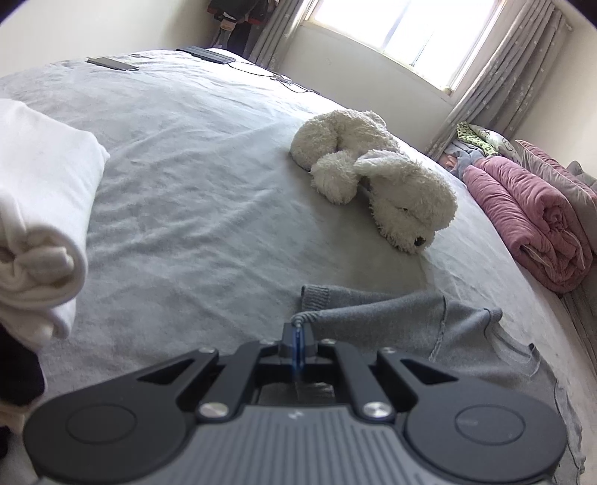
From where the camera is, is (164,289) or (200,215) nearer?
(164,289)

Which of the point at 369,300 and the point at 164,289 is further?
the point at 369,300

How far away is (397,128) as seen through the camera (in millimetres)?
2064

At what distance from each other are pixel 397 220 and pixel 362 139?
5.86 inches

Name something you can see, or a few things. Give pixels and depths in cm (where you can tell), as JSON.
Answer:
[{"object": "plush dog", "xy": [373, 175], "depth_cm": 32.5}, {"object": "bed", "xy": [193, 194], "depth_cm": 25.2}, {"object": "folded white garment", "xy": [41, 224]}]

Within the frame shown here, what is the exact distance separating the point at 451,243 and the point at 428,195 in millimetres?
224

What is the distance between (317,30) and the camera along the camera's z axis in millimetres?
1720

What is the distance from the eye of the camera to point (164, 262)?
0.604 ft

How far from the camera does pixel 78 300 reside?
13.3cm

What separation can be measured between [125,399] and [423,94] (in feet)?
8.416

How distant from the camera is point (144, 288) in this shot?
16.2 centimetres

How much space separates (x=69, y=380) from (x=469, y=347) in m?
0.361

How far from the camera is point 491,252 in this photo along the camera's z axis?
0.623 m

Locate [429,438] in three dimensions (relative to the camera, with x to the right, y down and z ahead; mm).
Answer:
(32, 41, 51)

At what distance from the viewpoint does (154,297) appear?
162mm

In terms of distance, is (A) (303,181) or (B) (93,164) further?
(A) (303,181)

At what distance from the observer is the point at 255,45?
1761 mm

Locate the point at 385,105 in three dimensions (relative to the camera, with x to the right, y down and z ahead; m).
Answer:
(0.761, -1.327, 1.988)
